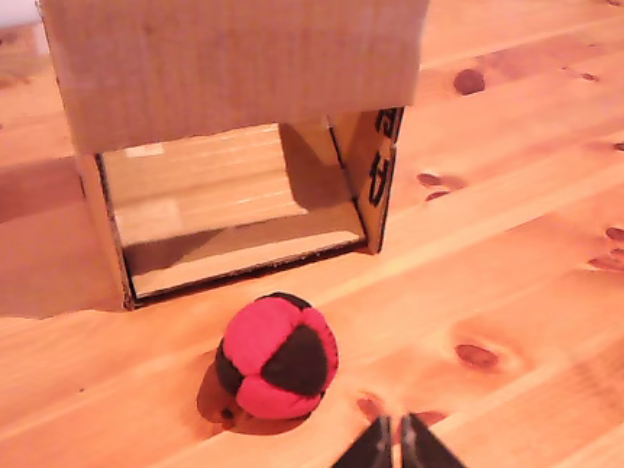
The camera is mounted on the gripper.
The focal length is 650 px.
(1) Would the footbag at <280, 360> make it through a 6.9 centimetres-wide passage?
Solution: yes
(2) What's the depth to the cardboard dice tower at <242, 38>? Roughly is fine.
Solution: about 26 centimetres
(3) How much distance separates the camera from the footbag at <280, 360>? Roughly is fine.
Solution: about 29 centimetres
